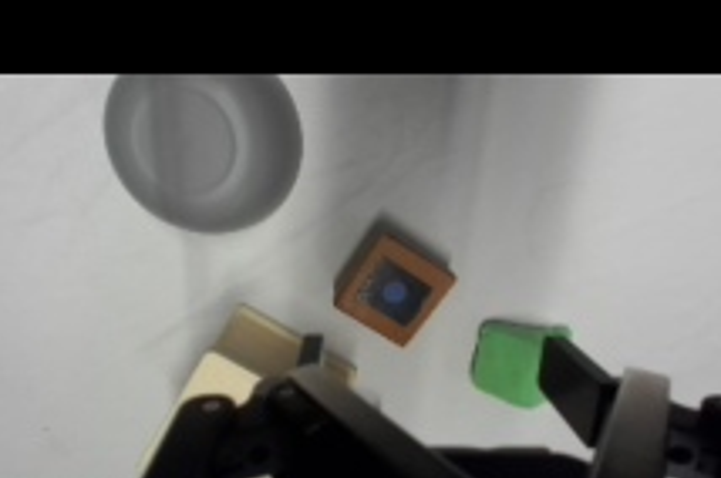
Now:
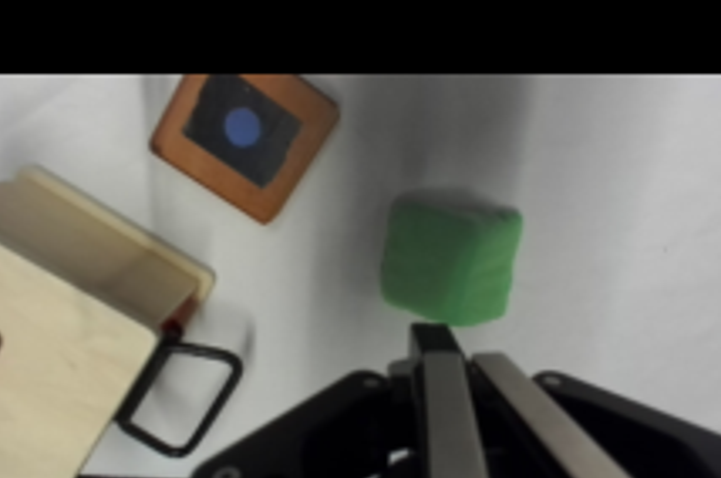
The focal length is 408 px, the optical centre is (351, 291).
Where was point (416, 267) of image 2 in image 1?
[500, 371]
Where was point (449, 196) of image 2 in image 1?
[520, 318]
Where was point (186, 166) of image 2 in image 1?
[356, 315]
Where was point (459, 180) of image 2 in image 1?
[527, 307]
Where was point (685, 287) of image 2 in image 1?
[687, 373]
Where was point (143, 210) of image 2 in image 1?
[311, 330]
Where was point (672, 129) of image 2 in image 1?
[675, 273]
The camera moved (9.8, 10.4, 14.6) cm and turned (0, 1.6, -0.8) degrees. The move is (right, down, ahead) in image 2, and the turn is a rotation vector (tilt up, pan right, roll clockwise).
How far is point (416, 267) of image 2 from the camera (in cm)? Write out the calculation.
Same point in image 1: (500, 371)
Lens distortion: small
Without the rotation = (500, 371) rotated by (0, -1.6, 0.8) degrees = (486, 372)
Shift in y = 372 - 267 = 105 px
Pixels from centre = 372 - 291 = 81 px
Depth = (focal length * move down - pixels from centre * move ahead) / shift = (408 * 10.4 - 81 * 14.6) / 105 = (4243.2 - 1182.6) / 105 = 3060.6 / 105 = 29.1 cm
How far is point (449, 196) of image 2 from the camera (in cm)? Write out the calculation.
Same point in image 1: (520, 318)
Lens distortion: small
Without the rotation = (520, 318) rotated by (0, -1.6, 0.8) degrees = (506, 320)
Shift in y = 320 - 196 = 124 px
Pixels from centre = 320 - 291 = 29 px
Depth = (focal length * move down - pixels from centre * move ahead) / shift = (408 * 10.4 - 29 * 14.6) / 124 = (4243.2 - 423.4) / 124 = 3819.8 / 124 = 30.8 cm
